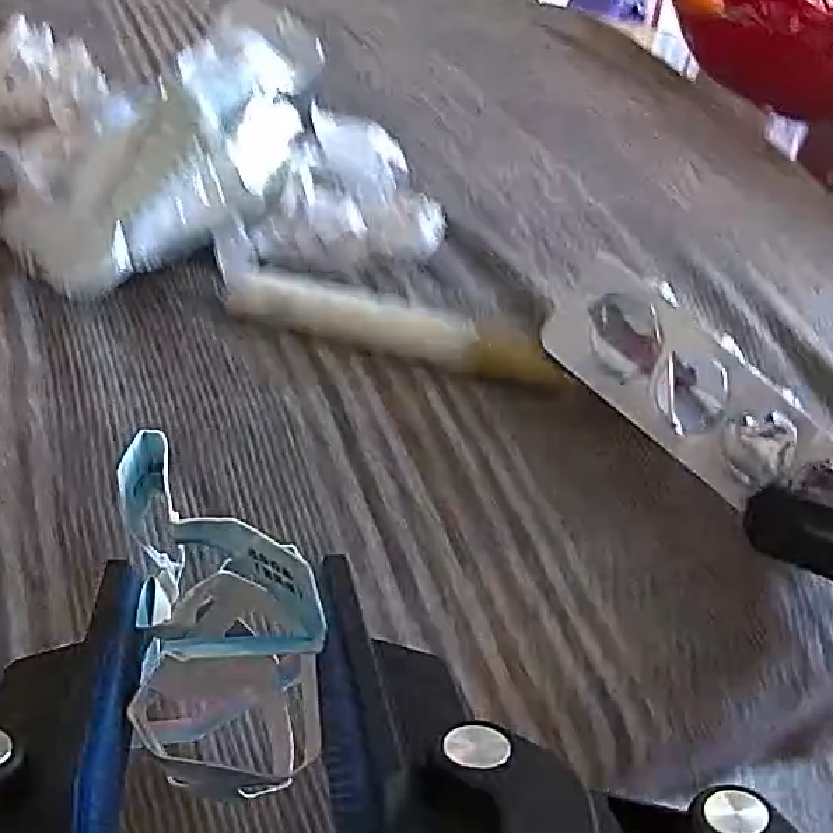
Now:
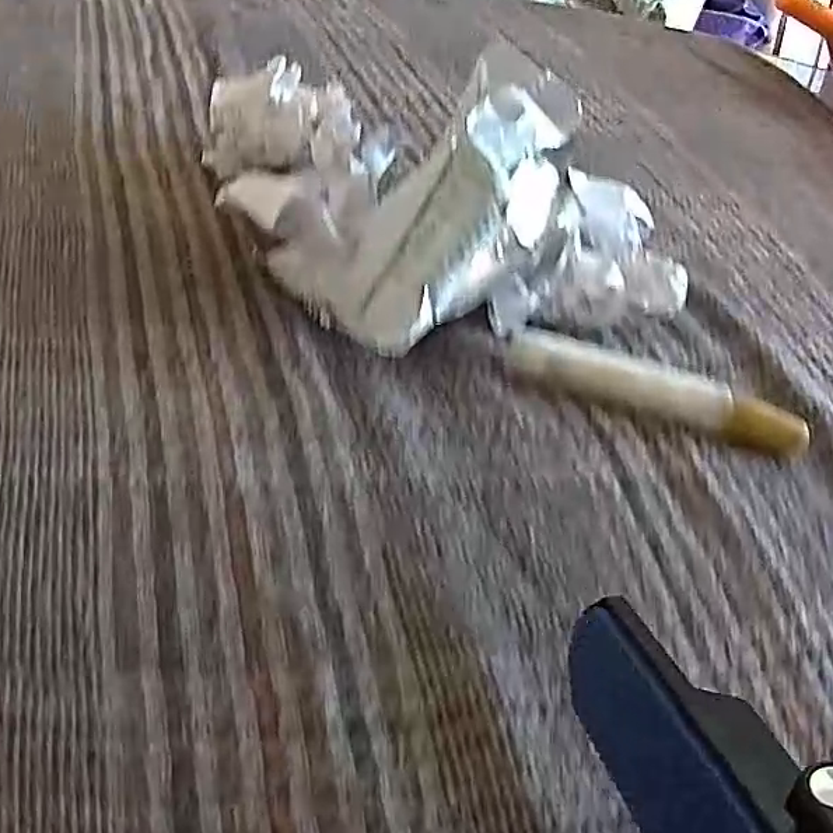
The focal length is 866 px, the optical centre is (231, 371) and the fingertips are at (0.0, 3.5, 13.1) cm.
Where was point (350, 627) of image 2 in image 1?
[9, 565]
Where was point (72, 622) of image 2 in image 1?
out of view
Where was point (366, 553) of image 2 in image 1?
[38, 494]
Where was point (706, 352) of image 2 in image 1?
[465, 292]
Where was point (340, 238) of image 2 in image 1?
[46, 186]
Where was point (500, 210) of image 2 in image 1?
[206, 149]
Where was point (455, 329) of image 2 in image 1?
[178, 274]
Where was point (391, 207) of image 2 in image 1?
[106, 155]
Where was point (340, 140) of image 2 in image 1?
[81, 98]
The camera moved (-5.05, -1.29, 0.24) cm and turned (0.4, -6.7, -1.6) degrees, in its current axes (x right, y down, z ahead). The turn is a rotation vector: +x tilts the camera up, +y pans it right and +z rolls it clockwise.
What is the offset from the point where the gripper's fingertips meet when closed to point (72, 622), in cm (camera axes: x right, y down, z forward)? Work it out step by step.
Match in image 1: out of view, so can't triangulate
Estimated depth ≈ 16.4 cm
Right of the camera ≈ -3.1 cm
Down from the camera ≈ 5.0 cm
Offset = (right, down, depth) - fingertips = (-3.1, 5.0, 16.4) - (0.0, 3.5, 13.1) = (-3.1, 1.5, 3.3) cm
Would closing now pinch that exact spot? no
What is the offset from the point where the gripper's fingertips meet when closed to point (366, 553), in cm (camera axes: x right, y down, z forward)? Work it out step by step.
Match in image 1: (38, 494)
Lens distortion: small
Without the rotation = (38, 494) rotated by (-0.4, 6.7, 1.6) degrees = (139, 494)
Shift in x = 139 - 366 = -227 px
Pixels from centre = 139 - 231 = -92 px
Depth = (focal length · move right - pixels from centre · move ahead) / shift = (866 · (-5.05) - (-92) · 0.24) / (-227) = (-4373.3 - (-22.08)) / (-227) = -4351.22 / (-227) = 19.2 cm
Right of the camera = (x - centre x) · depth / focal length = (366 - 231) · 19.2 / 866 = 3.0 cm
Down from the camera = (y - centre y) · depth / focal length = (553 - 371) · 19.2 / 866 = 4.0 cm
Offset = (right, down, depth) - fingertips = (3.0, 4.0, 19.2) - (0.0, 3.5, 13.1) = (3.0, 0.5, 6.1) cm
Would closing now pinch that exact spot? no
